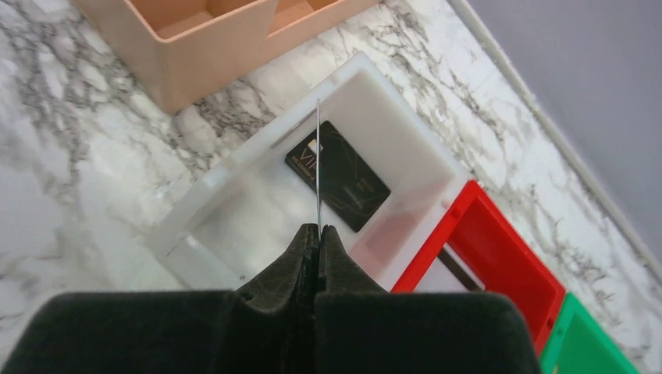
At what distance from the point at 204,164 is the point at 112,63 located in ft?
0.317

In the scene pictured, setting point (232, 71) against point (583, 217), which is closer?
point (232, 71)

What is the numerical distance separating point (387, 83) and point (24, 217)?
0.242 m

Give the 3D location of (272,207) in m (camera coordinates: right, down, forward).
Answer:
(-0.047, 0.014, 0.260)

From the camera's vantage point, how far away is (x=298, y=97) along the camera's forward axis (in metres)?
0.294

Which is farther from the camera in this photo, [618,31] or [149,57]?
[618,31]

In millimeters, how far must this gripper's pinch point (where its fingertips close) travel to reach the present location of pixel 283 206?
120

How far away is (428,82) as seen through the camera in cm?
36.1

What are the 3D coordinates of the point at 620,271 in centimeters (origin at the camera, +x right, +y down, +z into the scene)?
(36.1, 10.4, 42.1)

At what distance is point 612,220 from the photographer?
43.9cm

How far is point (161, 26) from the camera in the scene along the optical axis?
25.9 centimetres

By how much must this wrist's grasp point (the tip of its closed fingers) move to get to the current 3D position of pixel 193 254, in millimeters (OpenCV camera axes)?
(-75, 19, 44)

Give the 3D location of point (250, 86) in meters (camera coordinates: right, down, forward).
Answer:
(-0.068, -0.084, 0.278)

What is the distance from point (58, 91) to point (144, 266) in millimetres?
130

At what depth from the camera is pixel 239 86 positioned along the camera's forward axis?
0.274m

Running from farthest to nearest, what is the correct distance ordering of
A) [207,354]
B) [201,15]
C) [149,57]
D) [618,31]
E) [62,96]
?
[618,31], [201,15], [62,96], [149,57], [207,354]

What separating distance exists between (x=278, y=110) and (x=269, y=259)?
0.401ft

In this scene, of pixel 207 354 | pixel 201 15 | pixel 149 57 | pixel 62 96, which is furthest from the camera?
pixel 201 15

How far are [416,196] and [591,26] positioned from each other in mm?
296

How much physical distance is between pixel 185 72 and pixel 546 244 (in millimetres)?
395

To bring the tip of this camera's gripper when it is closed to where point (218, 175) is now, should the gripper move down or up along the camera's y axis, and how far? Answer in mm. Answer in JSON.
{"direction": "up", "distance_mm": 26}

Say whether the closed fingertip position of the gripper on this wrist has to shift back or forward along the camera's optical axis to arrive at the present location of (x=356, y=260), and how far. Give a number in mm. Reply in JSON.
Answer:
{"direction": "forward", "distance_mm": 106}

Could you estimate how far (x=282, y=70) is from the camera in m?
0.293

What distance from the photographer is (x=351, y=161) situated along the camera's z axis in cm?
29.3

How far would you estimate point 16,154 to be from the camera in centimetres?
20.6

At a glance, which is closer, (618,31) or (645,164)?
(618,31)

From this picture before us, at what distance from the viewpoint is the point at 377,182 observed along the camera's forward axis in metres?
0.298
